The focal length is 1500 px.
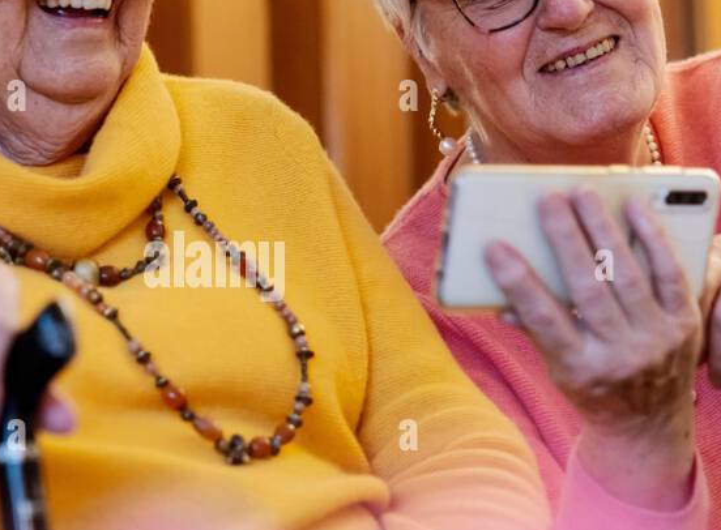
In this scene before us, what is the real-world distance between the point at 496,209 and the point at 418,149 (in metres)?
0.85

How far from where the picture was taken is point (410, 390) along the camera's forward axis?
38.6 inches

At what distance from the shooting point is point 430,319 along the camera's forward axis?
1.08 metres

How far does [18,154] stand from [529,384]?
391 millimetres

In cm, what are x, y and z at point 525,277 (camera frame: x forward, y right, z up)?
(79, 8, -1)

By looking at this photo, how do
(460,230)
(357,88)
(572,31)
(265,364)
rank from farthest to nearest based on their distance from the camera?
(357,88) → (572,31) → (265,364) → (460,230)

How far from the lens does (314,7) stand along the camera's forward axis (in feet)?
5.10

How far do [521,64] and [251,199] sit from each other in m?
0.25

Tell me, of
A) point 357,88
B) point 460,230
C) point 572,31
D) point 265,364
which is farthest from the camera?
point 357,88

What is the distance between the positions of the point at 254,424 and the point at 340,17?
730 mm

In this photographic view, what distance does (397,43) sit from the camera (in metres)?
1.60

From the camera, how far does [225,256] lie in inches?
37.5

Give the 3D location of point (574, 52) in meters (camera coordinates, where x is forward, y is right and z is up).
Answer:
(1.11, 0.15, 0.15)

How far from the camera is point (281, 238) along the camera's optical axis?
0.99m

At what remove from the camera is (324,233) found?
3.32 feet

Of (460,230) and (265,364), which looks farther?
(265,364)

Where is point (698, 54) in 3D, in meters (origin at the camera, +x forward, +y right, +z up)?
(1.46, 0.32, 0.20)

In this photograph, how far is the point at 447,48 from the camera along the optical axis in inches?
45.7

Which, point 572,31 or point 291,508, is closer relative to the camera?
point 291,508

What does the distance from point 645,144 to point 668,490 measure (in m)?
0.37

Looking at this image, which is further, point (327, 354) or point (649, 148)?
point (649, 148)

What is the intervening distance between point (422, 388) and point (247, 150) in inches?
8.0

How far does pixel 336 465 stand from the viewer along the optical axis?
93 centimetres
